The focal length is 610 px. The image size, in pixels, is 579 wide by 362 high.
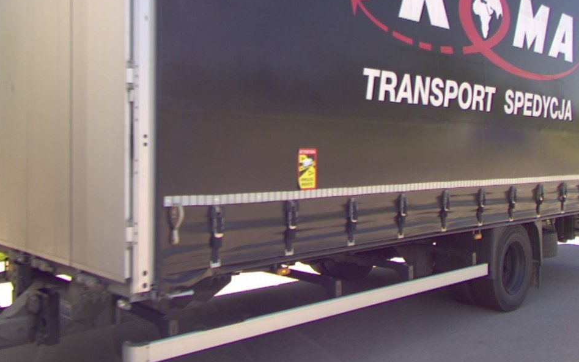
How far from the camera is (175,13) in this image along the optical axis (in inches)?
137

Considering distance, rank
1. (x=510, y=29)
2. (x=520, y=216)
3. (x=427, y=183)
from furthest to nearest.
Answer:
1. (x=520, y=216)
2. (x=510, y=29)
3. (x=427, y=183)

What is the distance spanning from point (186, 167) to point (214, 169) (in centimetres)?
20

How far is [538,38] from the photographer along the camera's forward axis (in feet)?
20.4

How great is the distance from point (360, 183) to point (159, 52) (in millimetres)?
1605

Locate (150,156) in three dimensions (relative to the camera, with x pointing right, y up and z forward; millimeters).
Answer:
(-869, 143, 3716)

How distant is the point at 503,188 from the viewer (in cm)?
586

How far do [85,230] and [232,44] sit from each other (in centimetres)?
185

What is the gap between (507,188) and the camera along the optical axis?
19.2 feet

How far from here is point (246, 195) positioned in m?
3.39

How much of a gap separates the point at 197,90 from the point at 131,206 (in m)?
0.98

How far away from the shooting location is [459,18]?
5173mm

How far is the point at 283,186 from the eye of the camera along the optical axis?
359 centimetres

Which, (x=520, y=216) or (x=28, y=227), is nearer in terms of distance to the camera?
(x=28, y=227)

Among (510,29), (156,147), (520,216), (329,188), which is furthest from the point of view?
(520,216)

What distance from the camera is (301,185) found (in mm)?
3728

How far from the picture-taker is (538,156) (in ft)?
20.5

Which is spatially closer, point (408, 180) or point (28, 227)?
point (28, 227)

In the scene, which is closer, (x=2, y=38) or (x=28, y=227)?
(x=28, y=227)

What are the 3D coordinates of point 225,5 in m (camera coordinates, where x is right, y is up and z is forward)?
(-0.36, 0.96, 3.40)

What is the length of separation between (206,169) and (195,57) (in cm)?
61

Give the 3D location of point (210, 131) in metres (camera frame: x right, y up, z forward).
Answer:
(-0.44, 0.26, 3.29)

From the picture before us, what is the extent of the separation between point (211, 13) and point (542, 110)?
420cm
